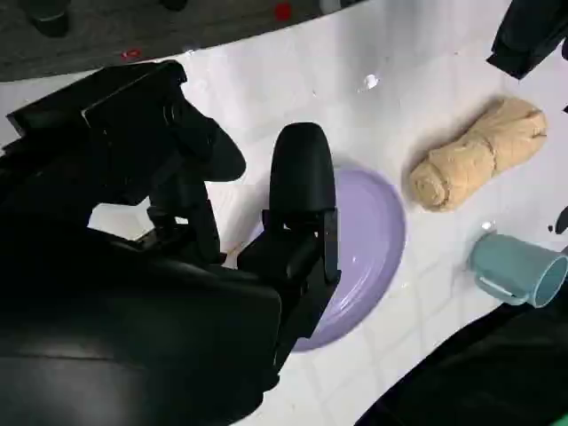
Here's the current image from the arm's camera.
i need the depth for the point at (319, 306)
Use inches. 4.3
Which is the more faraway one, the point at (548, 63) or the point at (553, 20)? point at (548, 63)
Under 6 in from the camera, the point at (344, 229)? No.
